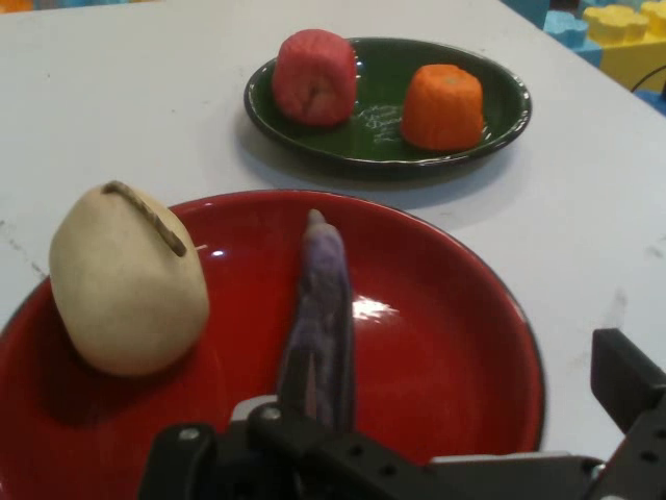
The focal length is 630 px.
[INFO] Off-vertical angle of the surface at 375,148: 89 degrees
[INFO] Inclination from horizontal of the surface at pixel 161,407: 0 degrees
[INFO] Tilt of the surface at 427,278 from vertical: 41 degrees
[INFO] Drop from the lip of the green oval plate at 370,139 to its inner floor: 31 mm
